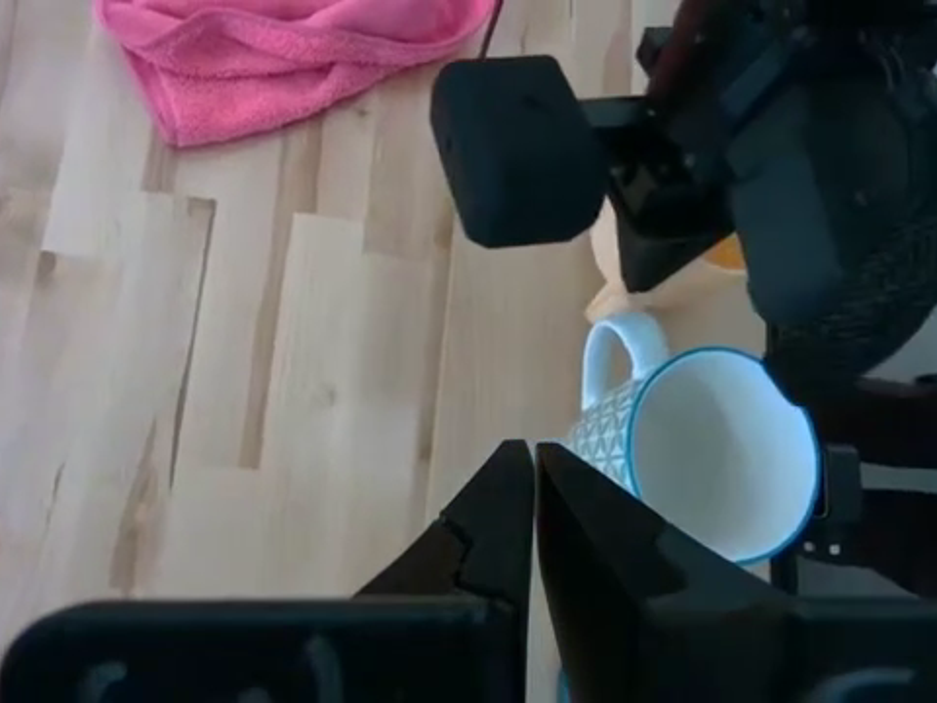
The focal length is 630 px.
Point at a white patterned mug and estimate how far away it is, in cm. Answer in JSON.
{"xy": [693, 436], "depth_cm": 30.5}
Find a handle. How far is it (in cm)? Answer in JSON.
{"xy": [633, 329], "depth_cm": 26.2}
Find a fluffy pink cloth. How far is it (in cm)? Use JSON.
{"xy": [246, 65], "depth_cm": 37.8}
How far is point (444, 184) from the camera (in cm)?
41.0
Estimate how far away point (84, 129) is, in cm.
36.6
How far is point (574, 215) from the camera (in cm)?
18.2
